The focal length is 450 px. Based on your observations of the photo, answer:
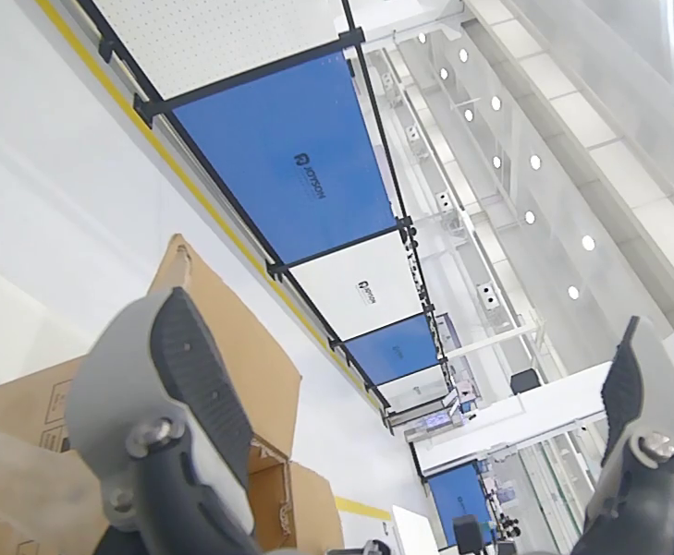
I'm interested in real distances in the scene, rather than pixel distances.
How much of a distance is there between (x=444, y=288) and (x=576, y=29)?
14.500 feet

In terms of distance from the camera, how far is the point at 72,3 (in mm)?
2045

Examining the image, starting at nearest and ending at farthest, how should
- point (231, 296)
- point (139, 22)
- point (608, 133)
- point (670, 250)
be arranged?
point (231, 296) → point (139, 22) → point (670, 250) → point (608, 133)

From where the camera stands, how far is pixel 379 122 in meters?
2.638

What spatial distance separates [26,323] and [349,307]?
3585mm

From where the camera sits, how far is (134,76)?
2.260m

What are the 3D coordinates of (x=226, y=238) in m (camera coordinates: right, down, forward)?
(-0.659, -0.235, 2.843)

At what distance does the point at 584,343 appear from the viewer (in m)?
6.573

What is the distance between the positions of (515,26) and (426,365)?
568.8cm

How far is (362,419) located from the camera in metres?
4.636

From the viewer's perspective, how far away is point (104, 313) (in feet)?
5.129

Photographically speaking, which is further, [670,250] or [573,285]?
[573,285]

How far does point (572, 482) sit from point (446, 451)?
245.9 centimetres

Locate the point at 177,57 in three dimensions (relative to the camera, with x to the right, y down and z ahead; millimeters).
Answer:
(-737, -1021, 2211)

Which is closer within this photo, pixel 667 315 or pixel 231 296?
pixel 231 296

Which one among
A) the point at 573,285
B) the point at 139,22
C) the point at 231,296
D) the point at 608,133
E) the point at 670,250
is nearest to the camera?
the point at 231,296

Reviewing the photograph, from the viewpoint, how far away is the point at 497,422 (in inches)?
224.94

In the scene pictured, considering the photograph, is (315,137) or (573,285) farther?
(573,285)

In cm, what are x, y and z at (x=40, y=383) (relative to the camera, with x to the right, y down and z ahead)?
(-19.1, 6.9, 30.9)

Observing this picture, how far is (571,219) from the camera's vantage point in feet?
20.704

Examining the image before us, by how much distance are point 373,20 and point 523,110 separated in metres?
2.870

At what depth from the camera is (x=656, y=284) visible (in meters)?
5.275

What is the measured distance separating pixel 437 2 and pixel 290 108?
20.403ft
